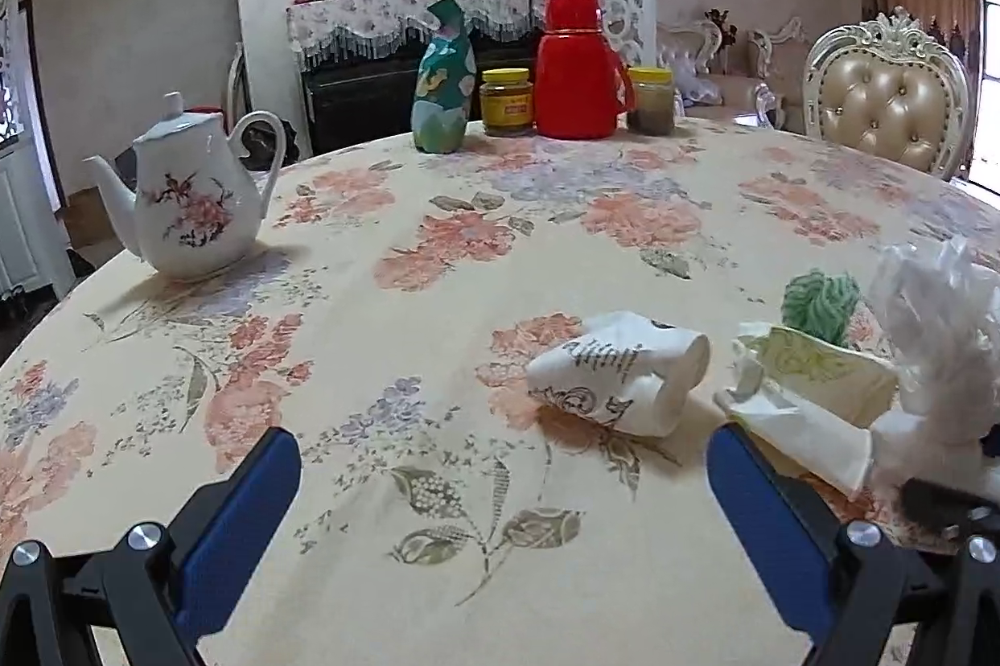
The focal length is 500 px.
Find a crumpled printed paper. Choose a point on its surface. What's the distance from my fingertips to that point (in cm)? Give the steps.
Where the fingertips would meet: at (504, 422), depth: about 13.1 cm
Crumpled printed paper: at (619, 372), depth: about 20.8 cm
Ahead = object depth - fingertip depth = 20.8 - 13.1 = 7.7 cm
Right of the fingertips: about 4.9 cm
Down from the fingertips: about -0.1 cm
Total distance = sqrt(ahead^2 + right^2 + down^2) = sqrt(7.7^2 + 4.9^2 + (-0.1)^2) = 9.1 cm
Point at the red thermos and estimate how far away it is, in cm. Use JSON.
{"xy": [579, 70], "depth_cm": 70.7}
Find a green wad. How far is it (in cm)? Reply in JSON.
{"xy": [820, 303], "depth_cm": 19.9}
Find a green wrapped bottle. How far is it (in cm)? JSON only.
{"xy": [442, 86], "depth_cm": 67.5}
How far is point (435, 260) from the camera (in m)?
0.399
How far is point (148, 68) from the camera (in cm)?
239.1
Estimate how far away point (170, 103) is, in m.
0.342
